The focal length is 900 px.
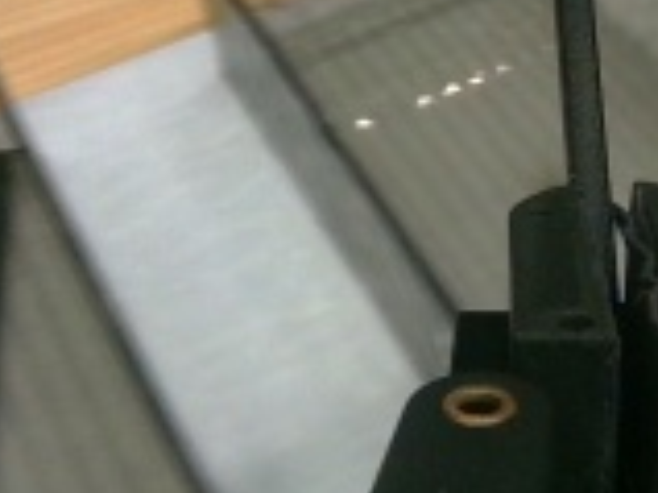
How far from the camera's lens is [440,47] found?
0.363 m

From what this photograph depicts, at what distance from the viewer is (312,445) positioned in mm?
277

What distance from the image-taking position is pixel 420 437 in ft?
0.225

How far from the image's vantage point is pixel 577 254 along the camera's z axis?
0.283 ft

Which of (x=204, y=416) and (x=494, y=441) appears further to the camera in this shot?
(x=204, y=416)

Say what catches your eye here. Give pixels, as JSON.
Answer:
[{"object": "thin black chopstick", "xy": [573, 26]}]

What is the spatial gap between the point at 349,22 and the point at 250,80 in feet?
0.238

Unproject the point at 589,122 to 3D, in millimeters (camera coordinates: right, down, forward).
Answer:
(29, -14, 96)

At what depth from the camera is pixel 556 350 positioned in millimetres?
75

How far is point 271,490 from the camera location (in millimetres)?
271

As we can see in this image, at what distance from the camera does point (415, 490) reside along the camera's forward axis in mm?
63

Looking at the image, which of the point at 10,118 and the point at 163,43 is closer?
the point at 10,118

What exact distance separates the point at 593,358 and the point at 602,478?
0.011 metres

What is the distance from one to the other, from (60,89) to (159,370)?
0.443 feet

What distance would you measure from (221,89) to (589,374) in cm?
30.6

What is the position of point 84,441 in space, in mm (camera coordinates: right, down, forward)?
(-69, 57, 286)

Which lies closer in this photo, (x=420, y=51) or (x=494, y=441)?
(x=494, y=441)

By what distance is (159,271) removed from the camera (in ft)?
1.053
